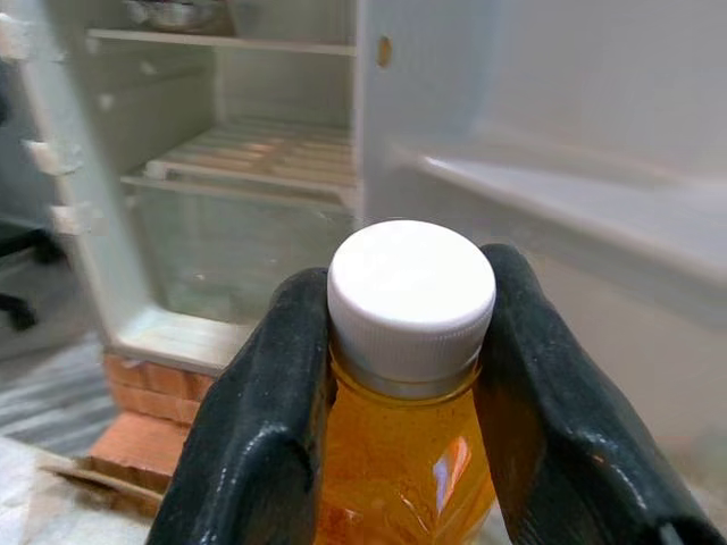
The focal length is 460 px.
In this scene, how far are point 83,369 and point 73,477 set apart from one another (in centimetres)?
27.9

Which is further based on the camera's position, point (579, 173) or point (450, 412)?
point (579, 173)

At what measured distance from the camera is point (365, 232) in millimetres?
85

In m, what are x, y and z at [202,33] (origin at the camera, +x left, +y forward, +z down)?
(0.180, 0.518, -0.262)

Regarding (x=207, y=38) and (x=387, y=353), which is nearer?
(x=387, y=353)

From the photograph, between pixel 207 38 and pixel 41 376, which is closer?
pixel 207 38

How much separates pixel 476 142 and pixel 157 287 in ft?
1.959

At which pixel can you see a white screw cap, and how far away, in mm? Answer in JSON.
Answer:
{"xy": [411, 292], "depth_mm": 72}

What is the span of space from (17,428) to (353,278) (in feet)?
3.372

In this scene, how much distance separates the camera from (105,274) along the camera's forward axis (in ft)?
2.071

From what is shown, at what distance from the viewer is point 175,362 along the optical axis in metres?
0.671

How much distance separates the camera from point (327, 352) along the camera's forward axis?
0.073 meters

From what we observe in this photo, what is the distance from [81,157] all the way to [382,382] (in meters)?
0.613

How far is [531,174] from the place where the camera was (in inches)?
9.97

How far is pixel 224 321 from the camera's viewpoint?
2.358 ft

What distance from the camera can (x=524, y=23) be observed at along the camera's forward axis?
0.254m

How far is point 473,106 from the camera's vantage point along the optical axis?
0.283 meters

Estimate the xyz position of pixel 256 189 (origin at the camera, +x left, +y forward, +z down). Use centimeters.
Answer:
(13.4, 57.9, -9.7)
